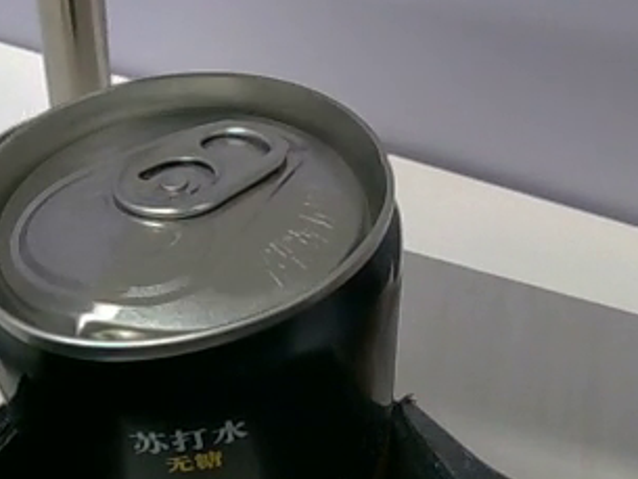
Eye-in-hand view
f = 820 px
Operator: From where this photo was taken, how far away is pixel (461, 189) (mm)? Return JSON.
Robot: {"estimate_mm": 486}
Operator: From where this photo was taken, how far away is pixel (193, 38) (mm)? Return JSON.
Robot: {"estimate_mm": 485}
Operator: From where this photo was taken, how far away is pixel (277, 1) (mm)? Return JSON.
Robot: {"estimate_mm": 454}
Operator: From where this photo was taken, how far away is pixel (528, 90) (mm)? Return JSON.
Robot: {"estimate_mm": 453}
